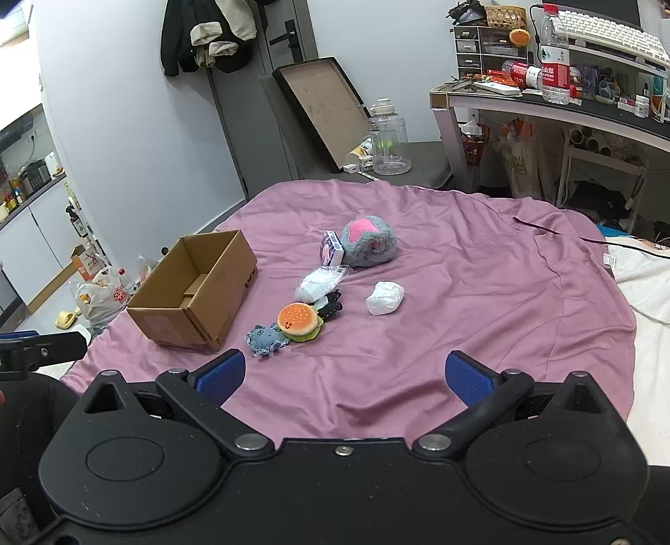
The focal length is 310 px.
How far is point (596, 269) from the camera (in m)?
0.385
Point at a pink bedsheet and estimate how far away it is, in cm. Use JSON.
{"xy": [510, 294], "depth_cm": 39.9}
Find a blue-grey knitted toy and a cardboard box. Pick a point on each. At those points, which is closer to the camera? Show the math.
Blue-grey knitted toy: pixel (368, 239), depth ≈ 47.3 cm
Cardboard box: pixel (191, 303), depth ≈ 38.7 cm
Depths: 38.7 < 47.3
Answer: cardboard box
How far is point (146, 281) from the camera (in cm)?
46.5
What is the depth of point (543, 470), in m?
0.041
